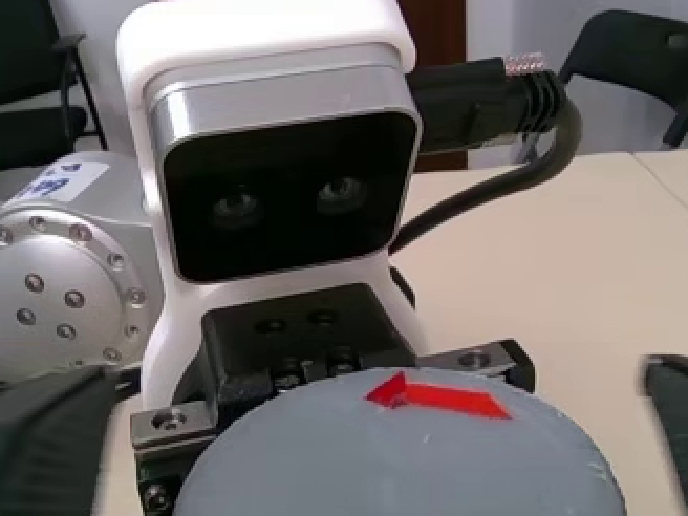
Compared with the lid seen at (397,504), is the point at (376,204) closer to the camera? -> No
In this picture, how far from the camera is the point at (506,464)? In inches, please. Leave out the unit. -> 3.6
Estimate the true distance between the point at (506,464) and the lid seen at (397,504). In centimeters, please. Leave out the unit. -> 1.3
